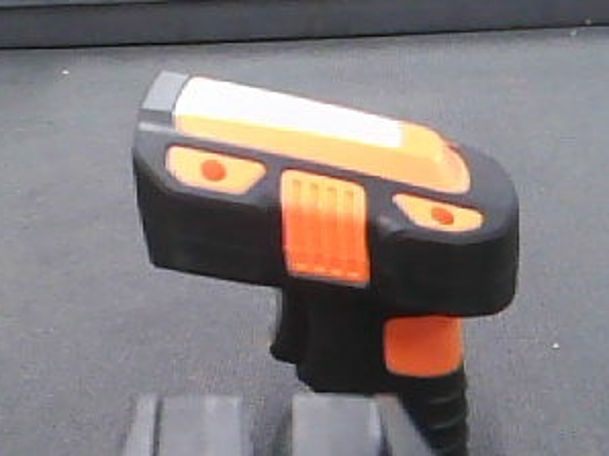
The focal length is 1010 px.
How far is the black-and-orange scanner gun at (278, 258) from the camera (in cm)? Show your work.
Real span ≈ 9.0 cm
Endpoints: (142, 222), (486, 314)
Span in the image = √((486 − 142)² + (314 − 222)²) = 356 px
Depth = focal length × real span ÷ span in the image = 1010 × 9.0 ÷ 356 = 25.5 cm
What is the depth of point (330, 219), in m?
0.245
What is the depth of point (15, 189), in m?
0.665
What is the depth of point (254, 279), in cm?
25.4
